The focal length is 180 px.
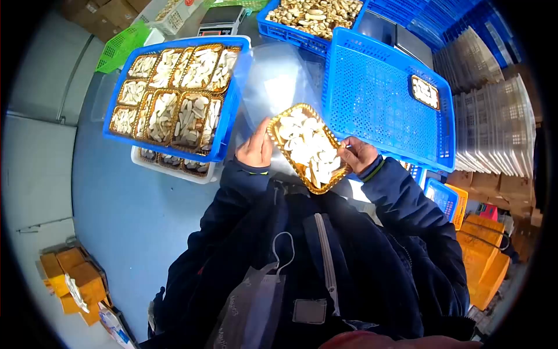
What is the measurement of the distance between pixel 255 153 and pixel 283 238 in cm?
18.0

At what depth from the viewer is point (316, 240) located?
0.735 ft

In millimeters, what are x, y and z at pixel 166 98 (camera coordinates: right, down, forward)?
(-353, -227, 478)

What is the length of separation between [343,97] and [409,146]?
1.047ft

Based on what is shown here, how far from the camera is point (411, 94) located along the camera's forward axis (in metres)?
0.54

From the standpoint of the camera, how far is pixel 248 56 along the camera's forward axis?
1.598ft

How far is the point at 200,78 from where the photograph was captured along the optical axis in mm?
473

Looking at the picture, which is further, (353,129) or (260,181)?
(353,129)

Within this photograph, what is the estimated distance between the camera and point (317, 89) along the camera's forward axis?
2.106 feet

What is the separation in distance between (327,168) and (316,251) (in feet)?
0.68

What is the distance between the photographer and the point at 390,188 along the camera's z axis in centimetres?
28.3

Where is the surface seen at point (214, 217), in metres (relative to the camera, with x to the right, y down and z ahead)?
(-0.127, 0.104, 0.353)

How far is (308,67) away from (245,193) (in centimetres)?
57.8

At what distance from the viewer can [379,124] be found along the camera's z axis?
21.26 inches

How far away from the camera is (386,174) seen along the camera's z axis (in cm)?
28.8

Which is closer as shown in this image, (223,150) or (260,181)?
(260,181)

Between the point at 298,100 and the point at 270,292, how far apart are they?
2.050 ft

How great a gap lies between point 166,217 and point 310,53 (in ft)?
4.79

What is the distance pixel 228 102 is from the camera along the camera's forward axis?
45.7 centimetres

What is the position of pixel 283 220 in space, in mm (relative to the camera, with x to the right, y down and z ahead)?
(16, 93, 309)
